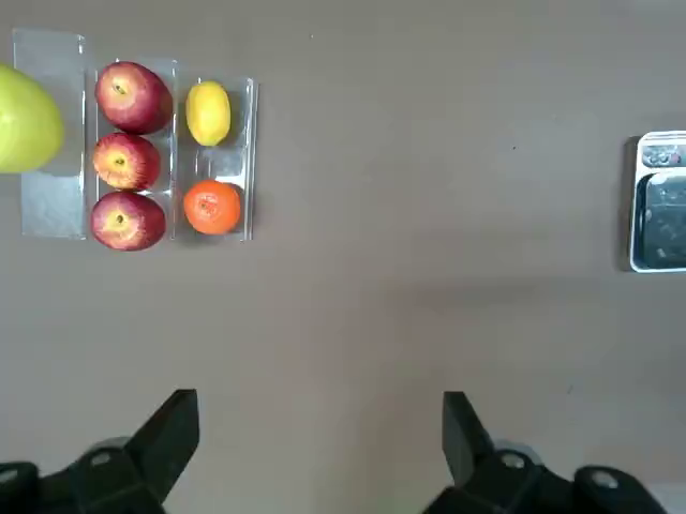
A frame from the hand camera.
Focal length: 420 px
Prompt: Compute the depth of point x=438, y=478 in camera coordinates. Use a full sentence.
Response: From the viewpoint of this photo, point x=438, y=478 is 69.2 cm away.

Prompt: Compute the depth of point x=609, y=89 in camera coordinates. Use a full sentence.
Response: From the viewpoint of this photo, point x=609, y=89 is 59.9 cm away.

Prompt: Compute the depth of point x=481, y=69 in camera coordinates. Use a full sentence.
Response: From the viewpoint of this photo, point x=481, y=69 is 59.8 cm away.

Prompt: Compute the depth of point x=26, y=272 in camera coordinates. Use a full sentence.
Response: From the viewpoint of this photo, point x=26, y=272 is 65.3 cm away.

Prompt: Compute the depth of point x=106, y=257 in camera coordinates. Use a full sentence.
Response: From the viewpoint of this photo, point x=106, y=257 is 64.7 cm away.

